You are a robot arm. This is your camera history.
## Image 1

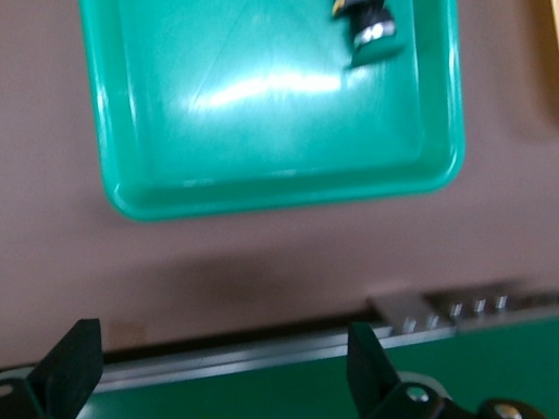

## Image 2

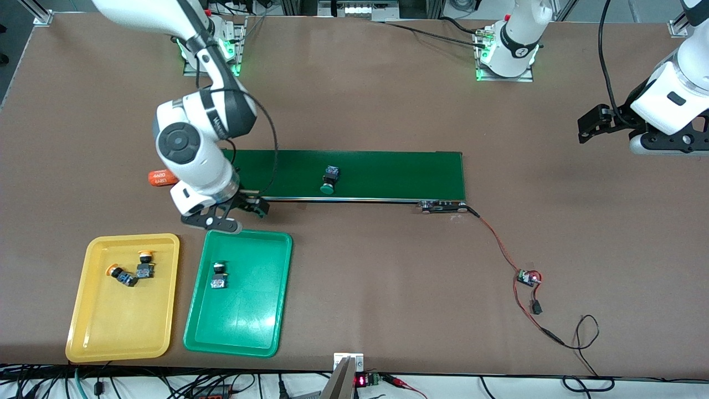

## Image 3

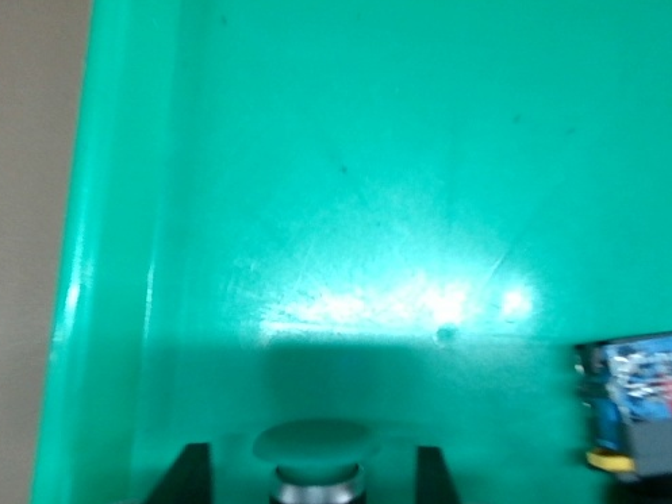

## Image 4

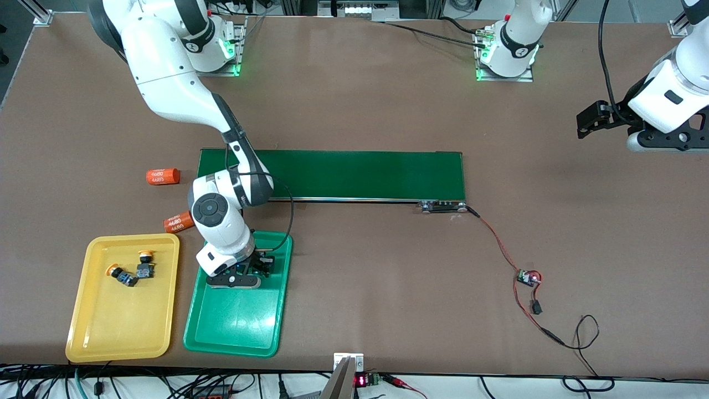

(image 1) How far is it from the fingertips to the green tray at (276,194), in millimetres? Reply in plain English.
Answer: Distance from the fingertips to the green tray at (276,194): 145 mm.
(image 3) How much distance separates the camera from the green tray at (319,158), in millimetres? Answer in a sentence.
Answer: From the lens, the green tray at (319,158) is about 190 mm away.
